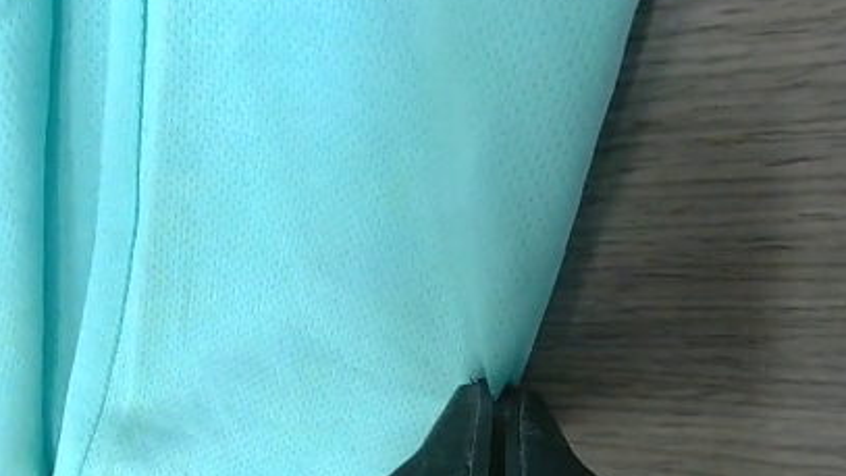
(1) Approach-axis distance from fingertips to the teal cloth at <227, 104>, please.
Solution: That'd be 0.039 m.
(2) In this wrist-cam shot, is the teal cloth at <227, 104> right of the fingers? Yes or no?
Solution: no
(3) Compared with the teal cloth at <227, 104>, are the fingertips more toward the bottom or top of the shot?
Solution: The fingertips are closer to the bottom edge than the teal cloth at <227, 104>.
